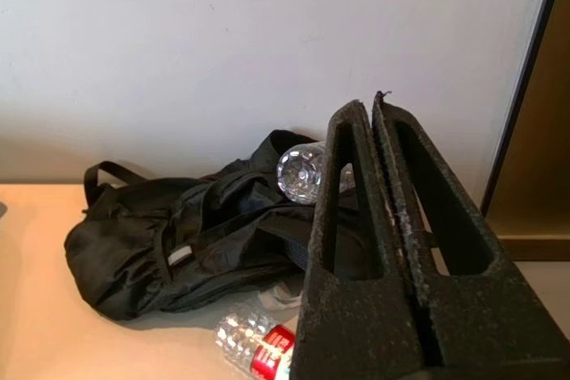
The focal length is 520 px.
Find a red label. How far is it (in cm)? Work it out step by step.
Position in the image: (260, 365)
Edge pixels: (259, 379), (284, 327)
Apparent size = sqrt((284 - 259)^2 + (379 - 327)^2) = 58 px
True size ≈ 6.7 cm
Depth = focal length * true size / apparent size = 520 * 6.7 / 58 = 60.1 cm
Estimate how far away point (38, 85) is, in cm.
76.6
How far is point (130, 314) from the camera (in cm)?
69.6
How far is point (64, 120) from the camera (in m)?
0.816
